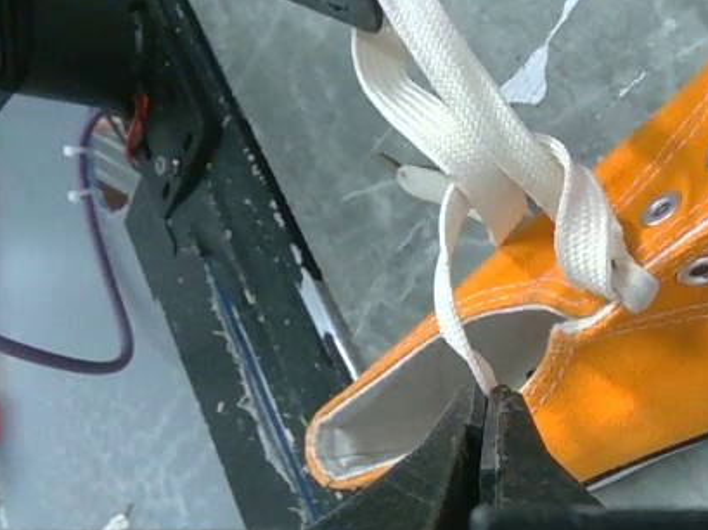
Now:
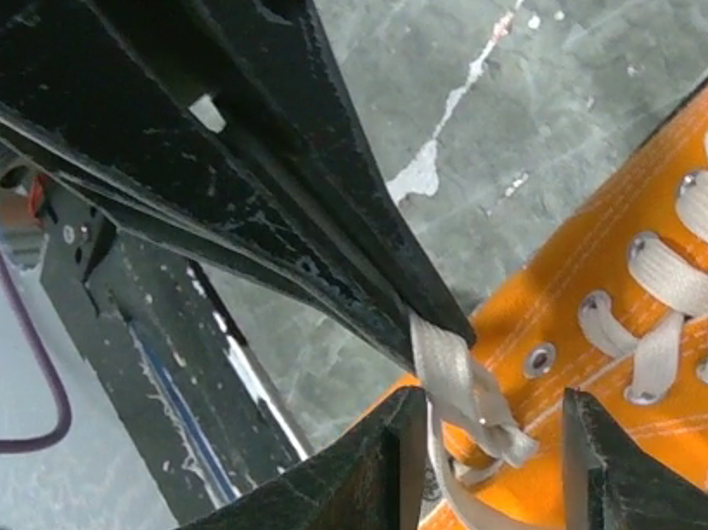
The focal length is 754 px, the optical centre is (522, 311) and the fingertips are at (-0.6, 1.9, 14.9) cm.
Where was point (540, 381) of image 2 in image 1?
[663, 225]
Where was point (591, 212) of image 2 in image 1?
out of view
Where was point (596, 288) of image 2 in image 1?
out of view
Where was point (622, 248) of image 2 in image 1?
out of view
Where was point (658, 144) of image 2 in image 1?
out of view
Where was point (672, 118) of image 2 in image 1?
out of view
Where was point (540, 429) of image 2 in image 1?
[659, 268]
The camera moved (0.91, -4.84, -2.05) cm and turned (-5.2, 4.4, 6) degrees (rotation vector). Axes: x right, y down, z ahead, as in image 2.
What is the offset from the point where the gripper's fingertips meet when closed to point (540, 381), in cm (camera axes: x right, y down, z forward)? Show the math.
Same point in image 1: (663, 225)
Lens distortion: small
With the camera's turn undone = (663, 225) rotated by (5.2, -4.4, -6) degrees = (592, 145)
Parallax in y = 145 − 381 = -236 px
Pixels from centre = 145 − 311 = -166 px
Depth = (focal length × move down − pixels from centre × move ahead) ÷ parallax = (754 × (-4.84) − (-166) × (-2.05)) ÷ (-236) = (-3649.36 − 340.3) ÷ (-236) = -3989.66 ÷ (-236) = 16.9 cm
Right of the camera = (x − centre x) × depth ÷ focal length = (540 − 522) × 16.9 ÷ 754 = 0.4 cm
Down from the camera = (y − centre y) × depth ÷ focal length = (381 − 311) × 16.9 ÷ 754 = 1.6 cm
From the fingertips = (right, down, depth) − fingertips = (0.4, 1.6, 16.9) − (-0.6, 1.9, 14.9) = (1.0, -0.3, 2.0) cm
Between the fingers? maybe
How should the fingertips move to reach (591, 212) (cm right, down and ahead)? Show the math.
Same point in image 1: out of view, so can't triangulate
Depth ≈ 17.3 cm
Right of the camera = (x − centre x) × depth ÷ focal length = (591 − 522) × 17.3 ÷ 754 = 1.6 cm
Down from the camera = (y − centre y) × depth ÷ focal length = (212 − 311) × 17.3 ÷ 754 = -2.3 cm
From the fingertips = (right, down, depth) − fingertips = (1.6, -2.3, 17.3) − (-0.6, 1.9, 14.9) = (2.2, -4.2, 2.4) cm
Between the fingers? no
